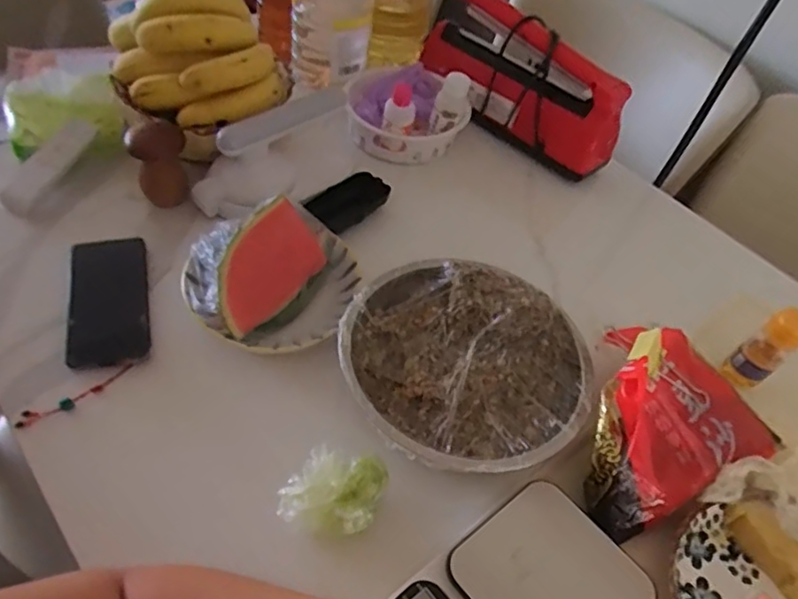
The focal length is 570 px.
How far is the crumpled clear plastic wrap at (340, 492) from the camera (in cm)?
44.3
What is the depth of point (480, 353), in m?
0.465
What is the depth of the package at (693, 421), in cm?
48.5
